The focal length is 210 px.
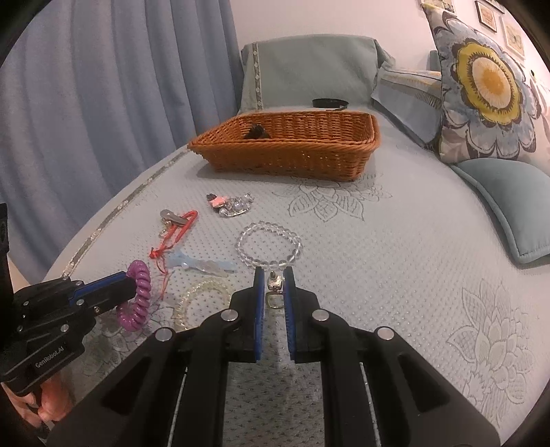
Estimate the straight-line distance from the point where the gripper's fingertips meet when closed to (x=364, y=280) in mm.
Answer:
75

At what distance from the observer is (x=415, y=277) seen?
0.145 metres

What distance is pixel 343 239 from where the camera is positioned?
0.190m

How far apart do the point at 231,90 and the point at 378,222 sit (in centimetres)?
123.8

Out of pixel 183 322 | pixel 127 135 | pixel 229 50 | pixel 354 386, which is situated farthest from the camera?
pixel 229 50

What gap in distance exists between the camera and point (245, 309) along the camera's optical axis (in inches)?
3.34

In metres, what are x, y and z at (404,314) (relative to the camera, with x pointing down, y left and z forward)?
(0.067, -0.096, 0.124)

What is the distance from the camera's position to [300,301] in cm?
8.9

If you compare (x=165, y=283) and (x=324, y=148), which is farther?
(x=324, y=148)

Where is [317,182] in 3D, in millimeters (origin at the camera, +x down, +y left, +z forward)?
(-55, -59, 277)

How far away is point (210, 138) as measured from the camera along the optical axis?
354mm

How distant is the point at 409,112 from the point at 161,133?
845mm

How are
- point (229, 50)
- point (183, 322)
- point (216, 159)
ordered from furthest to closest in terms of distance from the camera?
1. point (229, 50)
2. point (216, 159)
3. point (183, 322)

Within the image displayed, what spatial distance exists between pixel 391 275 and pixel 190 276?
0.576ft

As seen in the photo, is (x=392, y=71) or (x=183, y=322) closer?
(x=183, y=322)

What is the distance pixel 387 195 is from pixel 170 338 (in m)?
0.265

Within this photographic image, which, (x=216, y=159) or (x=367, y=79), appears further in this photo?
(x=367, y=79)

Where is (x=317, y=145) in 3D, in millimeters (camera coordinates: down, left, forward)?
(-87, -48, 223)

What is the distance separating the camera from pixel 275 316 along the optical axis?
14.2 cm

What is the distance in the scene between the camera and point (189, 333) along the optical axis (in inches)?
2.77

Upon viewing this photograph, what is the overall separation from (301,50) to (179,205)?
1140mm

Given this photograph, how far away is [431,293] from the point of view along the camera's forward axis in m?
0.130

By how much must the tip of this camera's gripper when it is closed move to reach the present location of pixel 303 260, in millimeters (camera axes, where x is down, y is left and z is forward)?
(-5, -24, 49)

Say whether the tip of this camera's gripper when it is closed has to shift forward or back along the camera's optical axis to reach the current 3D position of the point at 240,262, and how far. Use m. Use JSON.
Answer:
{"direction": "forward", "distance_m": 0.056}

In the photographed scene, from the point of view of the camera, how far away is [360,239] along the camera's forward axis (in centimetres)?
18.7

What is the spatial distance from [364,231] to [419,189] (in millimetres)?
141

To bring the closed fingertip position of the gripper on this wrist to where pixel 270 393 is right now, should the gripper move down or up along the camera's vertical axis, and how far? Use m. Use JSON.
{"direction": "down", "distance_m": 0.068}
